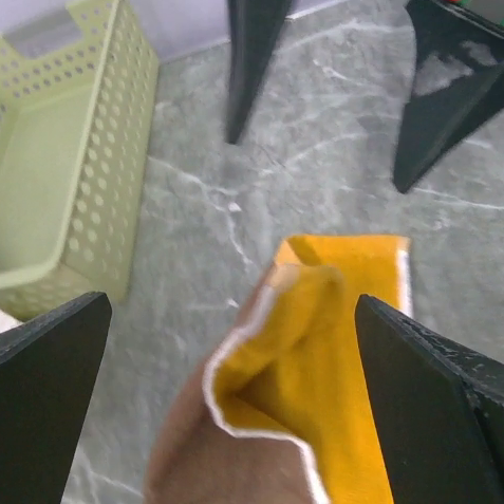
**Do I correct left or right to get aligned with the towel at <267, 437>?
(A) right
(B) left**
A

